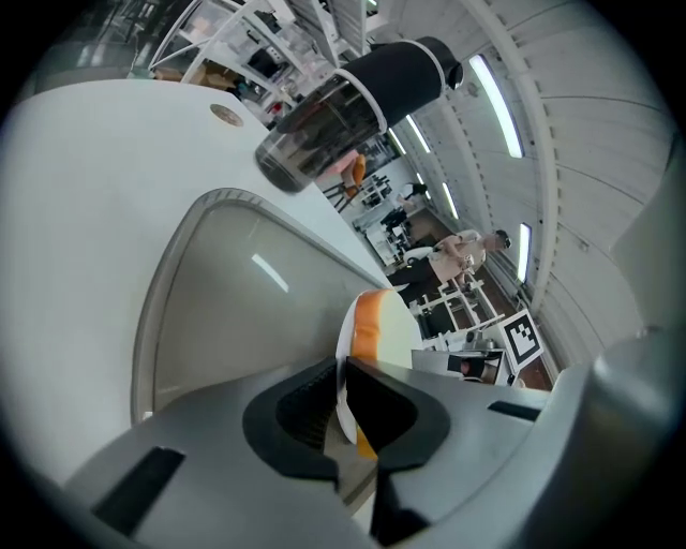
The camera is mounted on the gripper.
Which of pixel <272, 197> and pixel <220, 174> is at the front, depth-wise?
(1) pixel <220, 174>
(2) pixel <272, 197>
(1)
Depth order question: does pixel <304, 321> come after pixel <447, 295> going away from the camera?
(1) No
(2) Yes
(1)
Tell me how far into the scene pixel <287, 293> sits, measured from the camera.
(1) 15mm
(2) 30mm
(3) 124mm
(4) 61mm
(3)
Pixel <233, 376> nearer to the lens than pixel <488, 308>?
(1) No
(2) Yes
(2)
Could you work out the distance between pixel <220, 174> and pixel <447, 295>?
(1) 7576mm
(2) 4414mm
(2)
